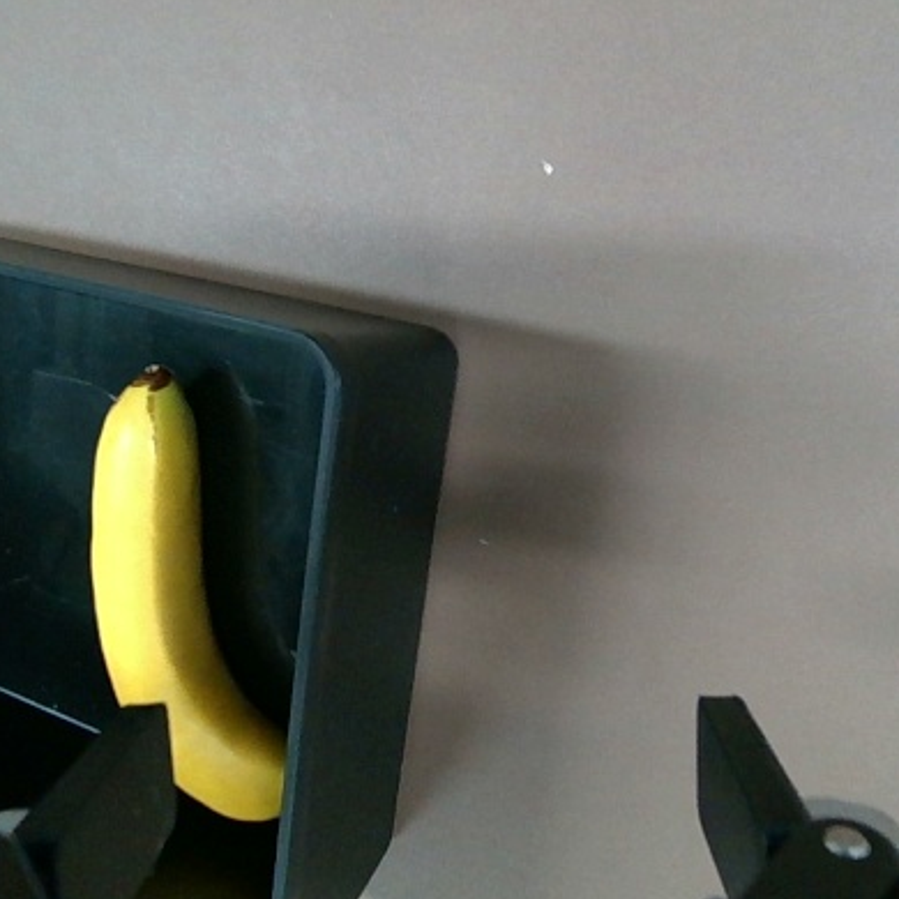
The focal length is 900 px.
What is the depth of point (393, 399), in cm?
26.6
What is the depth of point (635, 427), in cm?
30.4
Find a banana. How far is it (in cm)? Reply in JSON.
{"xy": [162, 658], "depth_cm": 34.4}
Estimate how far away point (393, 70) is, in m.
0.32
